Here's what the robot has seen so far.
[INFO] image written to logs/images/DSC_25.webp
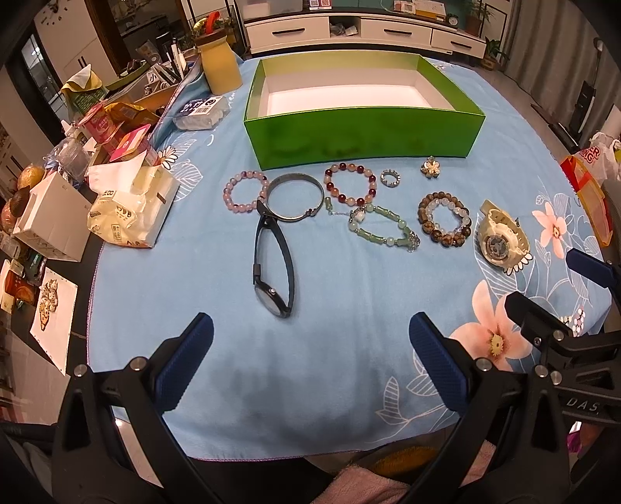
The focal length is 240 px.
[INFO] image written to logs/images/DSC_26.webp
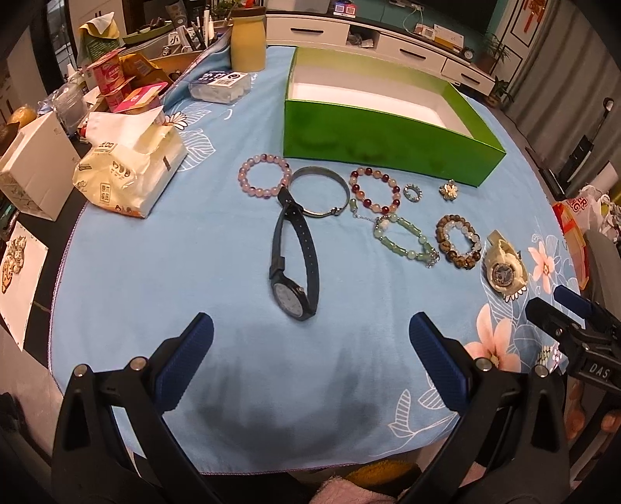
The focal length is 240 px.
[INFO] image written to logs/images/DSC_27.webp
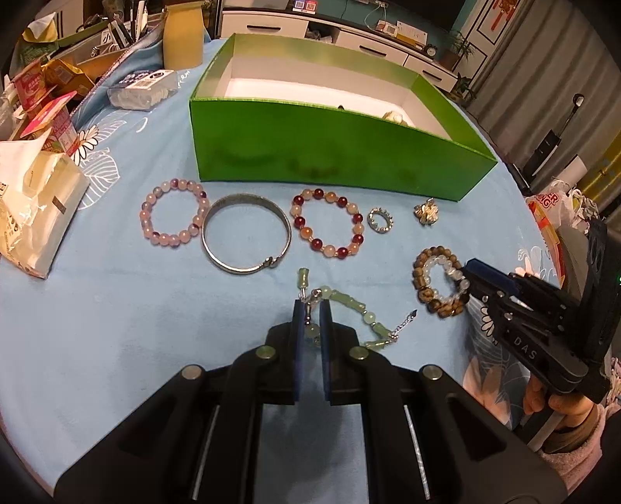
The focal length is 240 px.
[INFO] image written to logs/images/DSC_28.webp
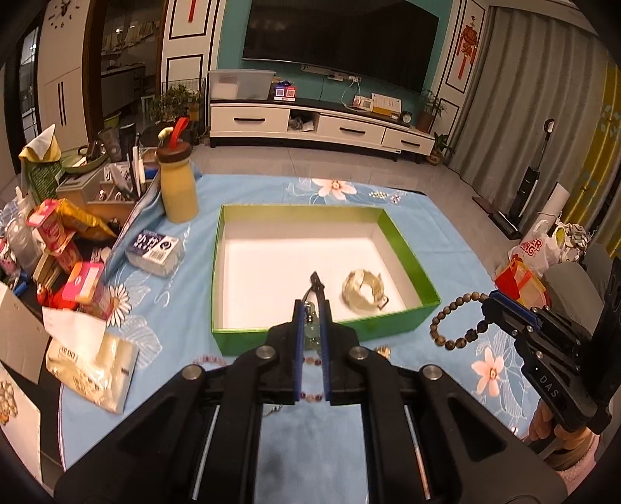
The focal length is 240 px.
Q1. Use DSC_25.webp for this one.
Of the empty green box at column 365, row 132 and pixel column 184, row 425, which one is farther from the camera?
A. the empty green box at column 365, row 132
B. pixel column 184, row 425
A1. A. the empty green box at column 365, row 132

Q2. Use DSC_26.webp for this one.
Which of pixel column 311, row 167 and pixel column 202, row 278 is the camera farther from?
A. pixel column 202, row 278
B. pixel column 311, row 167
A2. B. pixel column 311, row 167

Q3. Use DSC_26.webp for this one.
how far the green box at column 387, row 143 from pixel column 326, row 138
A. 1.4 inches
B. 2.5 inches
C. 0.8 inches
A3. B. 2.5 inches

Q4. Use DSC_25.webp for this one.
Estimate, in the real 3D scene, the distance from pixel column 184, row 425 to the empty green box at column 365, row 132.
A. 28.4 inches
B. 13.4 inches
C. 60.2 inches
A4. B. 13.4 inches

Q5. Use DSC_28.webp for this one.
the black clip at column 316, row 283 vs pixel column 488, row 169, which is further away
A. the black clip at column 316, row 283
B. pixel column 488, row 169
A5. B. pixel column 488, row 169

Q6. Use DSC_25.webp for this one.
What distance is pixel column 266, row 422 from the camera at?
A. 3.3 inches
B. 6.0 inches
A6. B. 6.0 inches

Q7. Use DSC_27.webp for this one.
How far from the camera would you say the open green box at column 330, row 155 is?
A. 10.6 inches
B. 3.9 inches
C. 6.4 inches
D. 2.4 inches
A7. C. 6.4 inches

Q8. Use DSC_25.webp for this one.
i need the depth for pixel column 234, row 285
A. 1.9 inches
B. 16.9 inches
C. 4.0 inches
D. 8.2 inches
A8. D. 8.2 inches

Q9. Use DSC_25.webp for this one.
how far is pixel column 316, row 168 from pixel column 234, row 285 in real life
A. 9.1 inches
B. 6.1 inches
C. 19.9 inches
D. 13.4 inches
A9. B. 6.1 inches

